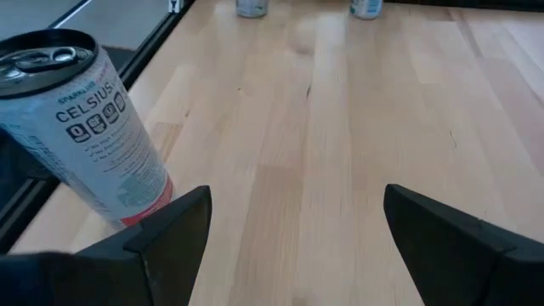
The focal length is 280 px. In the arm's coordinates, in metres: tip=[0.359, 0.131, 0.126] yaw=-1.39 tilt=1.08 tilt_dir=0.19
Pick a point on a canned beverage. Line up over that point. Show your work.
Canned beverage: pixel (69, 116)
Spot straight below the gripper: (287, 290)
Error right in the picture ≈ -0.103 m
Error up in the picture ≈ 0.036 m
Picture right, in the arm's axes = (cos(yaw), sin(yaw)) = (cos(-1.39), sin(-1.39)) = (0.180, -0.984)
Picture up, in the arm's axes = (-sin(yaw), cos(yaw)) = (0.984, 0.180)
Move = error right × picture right + error up × picture up = -0.103 × (0.180, -0.984) + 0.036 × (0.984, 0.180) = (0.017, 0.108) m
Goal = tip + move = (0.359, 0.131) + (0.017, 0.108) = (0.376, 0.239) m
Distance to move = √(0.017² + 0.108²) = 0.109 m
Lined up before the move (within 0.02 m)? 0.109 ≥ 0.02, so no
